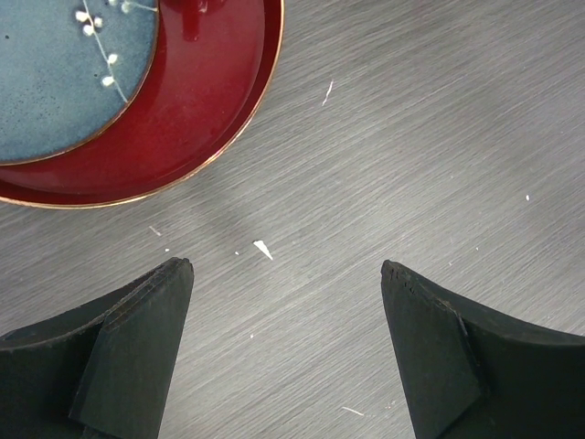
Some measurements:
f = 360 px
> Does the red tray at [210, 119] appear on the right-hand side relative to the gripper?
no
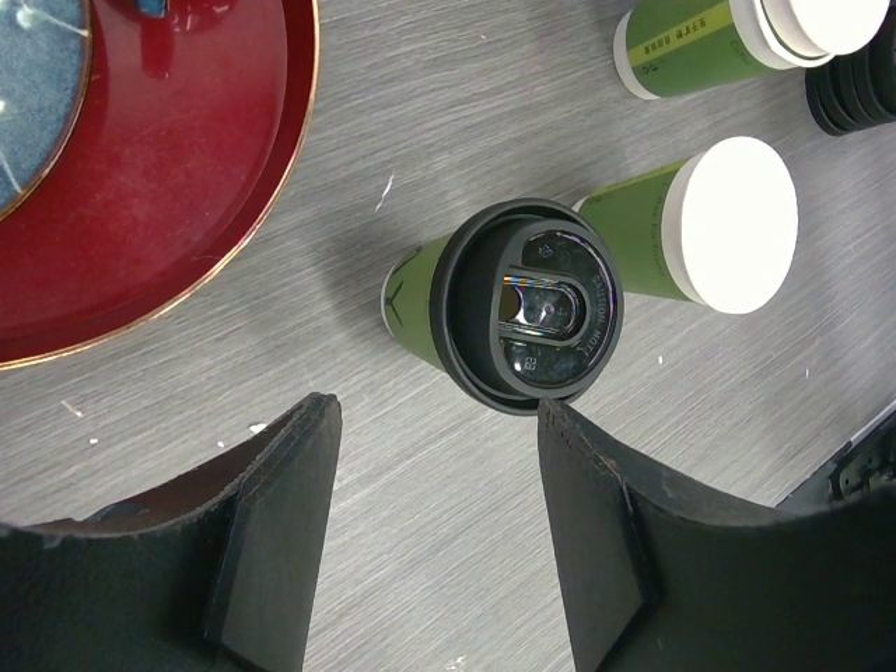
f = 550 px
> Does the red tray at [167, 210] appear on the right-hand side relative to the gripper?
no
